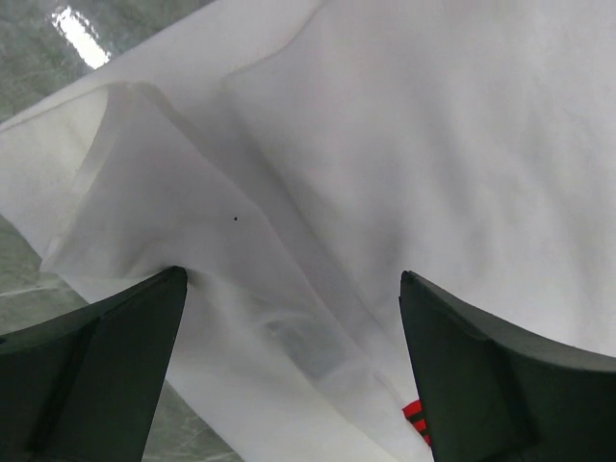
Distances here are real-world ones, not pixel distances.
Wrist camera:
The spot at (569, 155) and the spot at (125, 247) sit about 19 cm from each other.
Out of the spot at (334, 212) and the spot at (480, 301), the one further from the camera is the spot at (480, 301).
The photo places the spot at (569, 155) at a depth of 16 cm.
